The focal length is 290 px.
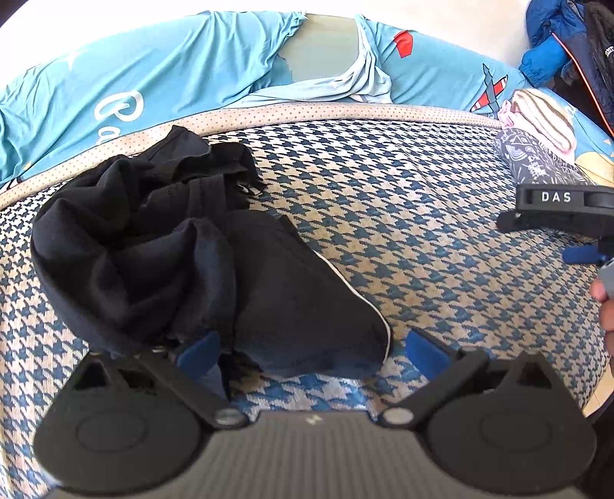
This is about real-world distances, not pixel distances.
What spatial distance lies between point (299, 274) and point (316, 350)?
49 mm

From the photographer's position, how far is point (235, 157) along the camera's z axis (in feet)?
0.770

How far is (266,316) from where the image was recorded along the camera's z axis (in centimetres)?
15.4

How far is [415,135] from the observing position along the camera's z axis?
15.81 inches

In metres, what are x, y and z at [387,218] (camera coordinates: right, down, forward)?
(0.076, -0.048, 0.283)

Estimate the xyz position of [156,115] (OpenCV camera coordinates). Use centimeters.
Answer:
(-21.7, -20.7, 31.3)

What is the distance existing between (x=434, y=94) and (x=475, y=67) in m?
0.169

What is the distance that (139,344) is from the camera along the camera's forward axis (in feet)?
0.396

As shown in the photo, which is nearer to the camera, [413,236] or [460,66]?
[413,236]

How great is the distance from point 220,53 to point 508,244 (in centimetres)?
45.1

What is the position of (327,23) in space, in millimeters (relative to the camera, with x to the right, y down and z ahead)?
(22, -378, 328)

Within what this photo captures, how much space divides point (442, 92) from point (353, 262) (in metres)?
0.476

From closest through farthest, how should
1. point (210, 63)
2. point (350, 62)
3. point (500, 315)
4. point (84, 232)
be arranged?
point (84, 232)
point (500, 315)
point (210, 63)
point (350, 62)

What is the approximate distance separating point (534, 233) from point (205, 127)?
47.4 centimetres

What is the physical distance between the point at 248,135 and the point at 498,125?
2.033ft

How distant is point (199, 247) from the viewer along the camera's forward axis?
5.82 inches

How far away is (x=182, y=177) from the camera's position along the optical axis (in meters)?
0.177

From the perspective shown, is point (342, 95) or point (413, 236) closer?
point (413, 236)

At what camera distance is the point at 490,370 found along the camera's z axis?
0.077 meters

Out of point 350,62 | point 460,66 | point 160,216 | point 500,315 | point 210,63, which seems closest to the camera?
point 160,216

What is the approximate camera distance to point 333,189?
0.293 metres

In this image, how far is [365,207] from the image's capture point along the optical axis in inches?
11.23

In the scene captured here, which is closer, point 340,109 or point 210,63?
point 210,63
